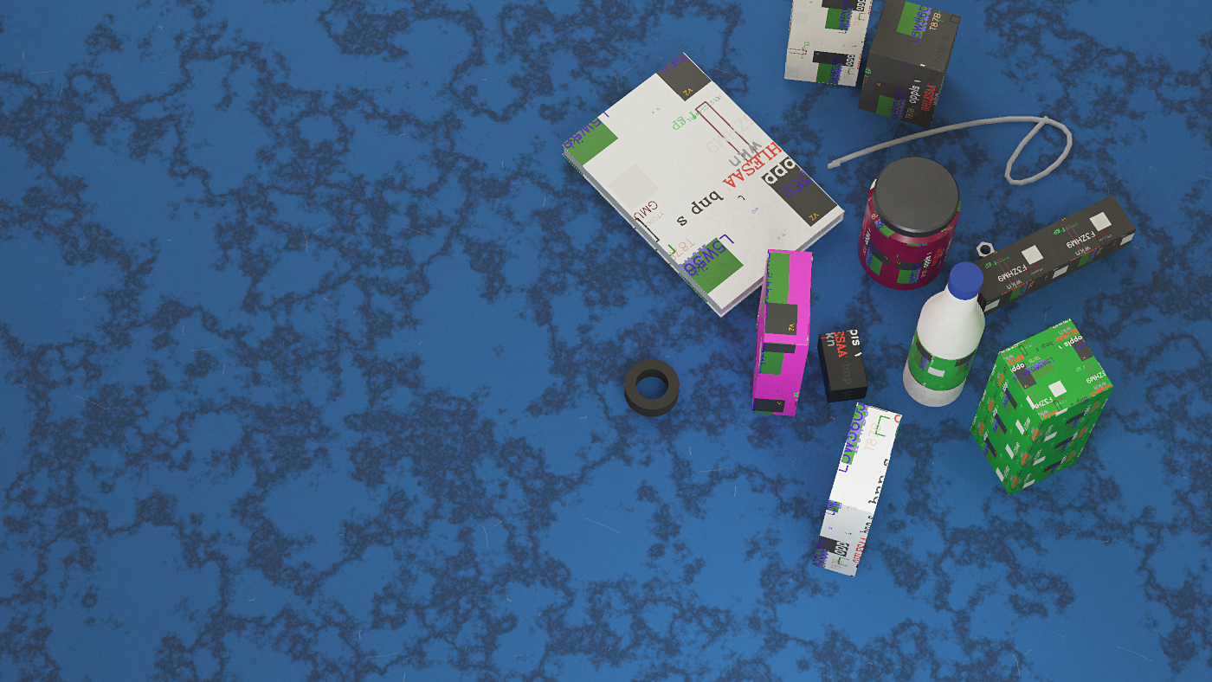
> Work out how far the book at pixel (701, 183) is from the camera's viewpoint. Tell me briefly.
Looks like 8.3 ft.
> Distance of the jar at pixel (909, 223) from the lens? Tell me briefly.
Looks like 7.8 ft.
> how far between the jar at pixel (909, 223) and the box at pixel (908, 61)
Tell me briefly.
My estimate is 0.6 ft.
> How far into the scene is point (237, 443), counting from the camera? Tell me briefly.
8.0 ft from the camera.
